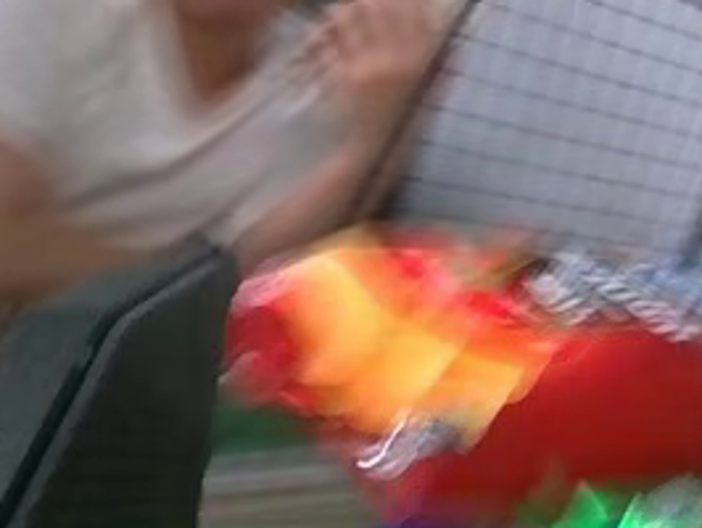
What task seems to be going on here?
It looks like a gripper is being moved near some brightly coloured items, but the blur hides the exact task.
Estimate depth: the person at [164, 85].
35.6 in from the camera.
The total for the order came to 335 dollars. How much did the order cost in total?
335 dollars
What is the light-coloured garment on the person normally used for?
Covering the upper body
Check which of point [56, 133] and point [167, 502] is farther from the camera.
Point [56, 133] lies farther out.
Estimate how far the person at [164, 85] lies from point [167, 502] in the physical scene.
Around 33.5 in.
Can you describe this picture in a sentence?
It is a very blurry close view of a person in a light top beside a pale panel with a grid pattern, with shiny red, orange and green items in front and a dark gripper part at the lower left.
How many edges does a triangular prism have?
A triangular prism has nine edges.
